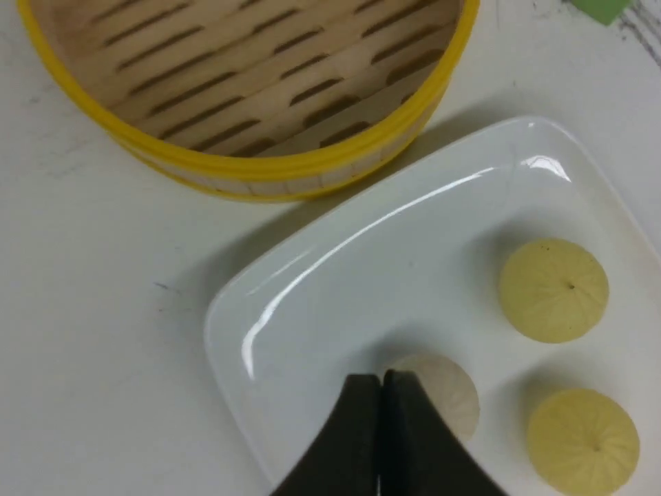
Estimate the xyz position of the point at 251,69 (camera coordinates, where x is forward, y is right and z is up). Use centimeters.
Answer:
(32.8, -4.1, 9.3)

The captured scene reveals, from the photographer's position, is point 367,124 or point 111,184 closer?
point 367,124

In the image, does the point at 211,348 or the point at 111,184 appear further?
the point at 111,184

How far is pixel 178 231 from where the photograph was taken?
349mm

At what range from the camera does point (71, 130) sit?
0.354 meters

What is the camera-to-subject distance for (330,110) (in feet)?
1.079

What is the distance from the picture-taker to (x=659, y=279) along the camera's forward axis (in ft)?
1.095

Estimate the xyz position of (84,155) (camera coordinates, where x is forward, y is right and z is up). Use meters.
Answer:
(0.352, -0.136, 0.051)

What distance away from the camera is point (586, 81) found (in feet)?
1.177

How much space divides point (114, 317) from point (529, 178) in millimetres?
240

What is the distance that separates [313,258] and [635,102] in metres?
0.208

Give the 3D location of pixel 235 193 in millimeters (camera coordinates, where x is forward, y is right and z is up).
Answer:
(336, -51, 29)

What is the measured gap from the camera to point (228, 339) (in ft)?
1.081

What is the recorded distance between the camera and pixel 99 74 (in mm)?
321

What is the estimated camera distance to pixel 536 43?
1.183 feet

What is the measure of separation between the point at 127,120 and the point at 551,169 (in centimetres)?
22.5

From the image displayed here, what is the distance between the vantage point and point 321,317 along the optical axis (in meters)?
0.338

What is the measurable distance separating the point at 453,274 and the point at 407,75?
0.362 ft

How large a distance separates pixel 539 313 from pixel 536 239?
5.3 centimetres

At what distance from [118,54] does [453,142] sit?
18.0cm
